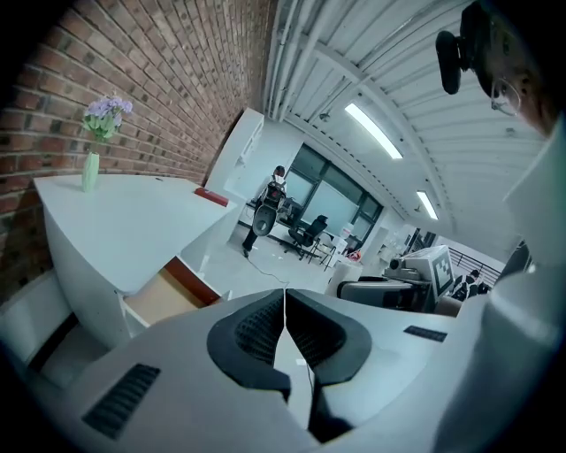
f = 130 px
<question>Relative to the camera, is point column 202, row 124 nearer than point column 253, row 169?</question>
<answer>yes</answer>
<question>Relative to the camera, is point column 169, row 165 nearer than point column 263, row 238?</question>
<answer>yes</answer>
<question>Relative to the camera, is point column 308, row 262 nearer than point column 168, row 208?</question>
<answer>no</answer>
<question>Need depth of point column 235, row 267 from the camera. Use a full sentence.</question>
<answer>The depth of point column 235, row 267 is 1.69 meters.</answer>
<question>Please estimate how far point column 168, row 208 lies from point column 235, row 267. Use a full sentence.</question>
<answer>The distance of point column 168, row 208 from point column 235, row 267 is about 1.37 meters.</answer>
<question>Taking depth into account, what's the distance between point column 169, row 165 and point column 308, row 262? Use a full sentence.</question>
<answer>In the real scene, point column 169, row 165 and point column 308, row 262 are separated by 3.13 meters, point to point.</answer>
